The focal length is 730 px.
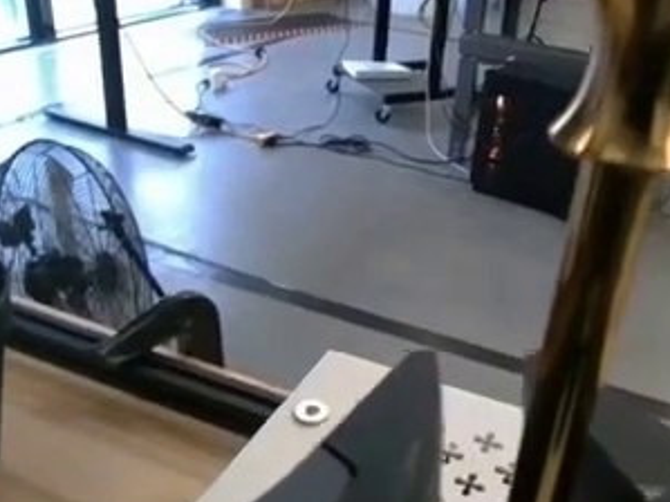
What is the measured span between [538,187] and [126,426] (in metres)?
2.494

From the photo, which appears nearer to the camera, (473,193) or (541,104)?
(541,104)

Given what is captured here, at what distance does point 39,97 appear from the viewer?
11.791ft

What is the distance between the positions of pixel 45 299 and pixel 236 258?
86.1 cm

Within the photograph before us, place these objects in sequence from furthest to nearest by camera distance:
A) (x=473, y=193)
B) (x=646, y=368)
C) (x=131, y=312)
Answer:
(x=473, y=193), (x=646, y=368), (x=131, y=312)

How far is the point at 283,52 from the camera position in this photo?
4.517 meters

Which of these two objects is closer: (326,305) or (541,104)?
(326,305)

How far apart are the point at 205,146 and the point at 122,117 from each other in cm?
37.3

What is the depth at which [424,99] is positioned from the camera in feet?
11.584

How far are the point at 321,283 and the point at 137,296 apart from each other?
61.4 cm

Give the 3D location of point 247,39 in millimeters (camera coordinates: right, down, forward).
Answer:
(-536, -1346, 4719)

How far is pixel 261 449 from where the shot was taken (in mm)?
187

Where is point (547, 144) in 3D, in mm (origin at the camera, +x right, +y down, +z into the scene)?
(800, -399, 2644)

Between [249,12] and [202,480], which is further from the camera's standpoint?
[249,12]

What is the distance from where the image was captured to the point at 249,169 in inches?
116.73

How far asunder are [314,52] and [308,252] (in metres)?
2.506

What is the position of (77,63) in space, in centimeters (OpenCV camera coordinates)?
(-136.3, -100.5, 408.7)

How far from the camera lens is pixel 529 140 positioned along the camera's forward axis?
105.58 inches

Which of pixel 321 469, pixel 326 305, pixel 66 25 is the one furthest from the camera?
pixel 66 25

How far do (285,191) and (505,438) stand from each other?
261.8cm

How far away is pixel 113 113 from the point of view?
10.386ft

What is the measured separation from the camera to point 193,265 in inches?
89.65

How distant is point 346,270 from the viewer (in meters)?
2.296
